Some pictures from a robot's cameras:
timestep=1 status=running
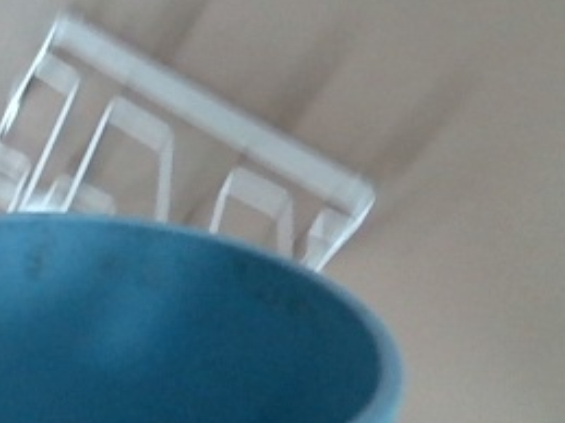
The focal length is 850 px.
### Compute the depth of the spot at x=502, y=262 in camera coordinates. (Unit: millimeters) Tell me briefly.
About 587 mm from the camera.

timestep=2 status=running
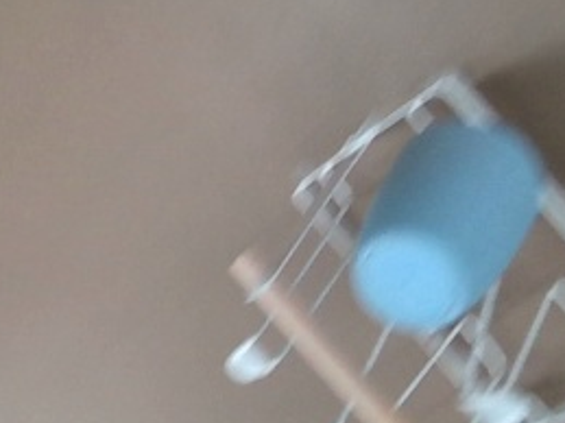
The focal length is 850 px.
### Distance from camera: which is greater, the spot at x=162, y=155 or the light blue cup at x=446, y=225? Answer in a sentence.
I think the spot at x=162, y=155.

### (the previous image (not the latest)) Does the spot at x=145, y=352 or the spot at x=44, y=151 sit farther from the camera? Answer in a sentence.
The spot at x=44, y=151 is further away.

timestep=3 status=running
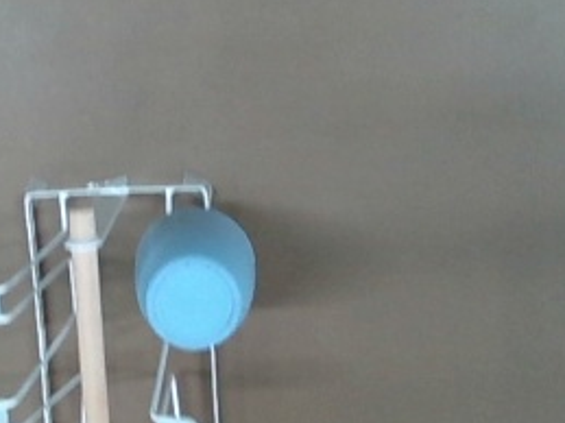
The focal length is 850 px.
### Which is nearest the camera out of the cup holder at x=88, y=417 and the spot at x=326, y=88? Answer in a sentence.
The cup holder at x=88, y=417 is closer to the camera.

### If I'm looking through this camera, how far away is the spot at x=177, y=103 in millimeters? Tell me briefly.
Approximately 599 mm.

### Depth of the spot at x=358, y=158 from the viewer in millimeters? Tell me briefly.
Depth: 617 mm.

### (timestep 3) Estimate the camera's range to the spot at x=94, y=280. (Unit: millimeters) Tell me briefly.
Looks like 439 mm.

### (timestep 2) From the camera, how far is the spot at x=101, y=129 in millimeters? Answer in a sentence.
Its depth is about 640 mm.

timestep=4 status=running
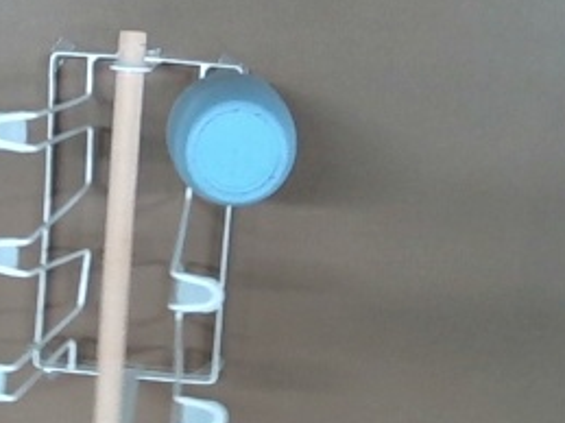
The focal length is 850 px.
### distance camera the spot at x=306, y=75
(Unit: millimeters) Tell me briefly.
Maybe 589 mm.

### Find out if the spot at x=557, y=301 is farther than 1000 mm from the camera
nope

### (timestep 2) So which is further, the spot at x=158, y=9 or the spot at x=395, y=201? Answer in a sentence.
The spot at x=158, y=9 lies farther out.

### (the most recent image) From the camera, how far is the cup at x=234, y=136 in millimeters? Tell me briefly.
Looks like 427 mm.

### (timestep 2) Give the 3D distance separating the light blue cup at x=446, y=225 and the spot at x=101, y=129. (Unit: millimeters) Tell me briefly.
roughly 336 mm

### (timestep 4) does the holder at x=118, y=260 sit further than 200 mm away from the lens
yep

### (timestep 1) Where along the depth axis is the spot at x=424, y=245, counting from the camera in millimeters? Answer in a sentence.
I'd estimate 580 mm.

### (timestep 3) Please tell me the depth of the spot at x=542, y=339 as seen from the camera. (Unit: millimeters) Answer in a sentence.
It's roughly 650 mm from the lens.

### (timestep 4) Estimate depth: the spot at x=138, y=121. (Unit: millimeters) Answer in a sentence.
I'd estimate 410 mm.

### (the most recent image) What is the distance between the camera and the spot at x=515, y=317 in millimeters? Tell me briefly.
About 635 mm.

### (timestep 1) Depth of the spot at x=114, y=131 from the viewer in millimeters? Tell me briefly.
532 mm.

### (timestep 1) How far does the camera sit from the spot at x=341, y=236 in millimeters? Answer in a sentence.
Its depth is about 572 mm.

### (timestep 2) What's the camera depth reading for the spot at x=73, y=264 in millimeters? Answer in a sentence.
Its depth is about 728 mm.

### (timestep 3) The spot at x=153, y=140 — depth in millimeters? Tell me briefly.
Looks like 603 mm.

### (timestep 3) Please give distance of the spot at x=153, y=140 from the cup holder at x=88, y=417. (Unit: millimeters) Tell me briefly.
Approximately 224 mm.

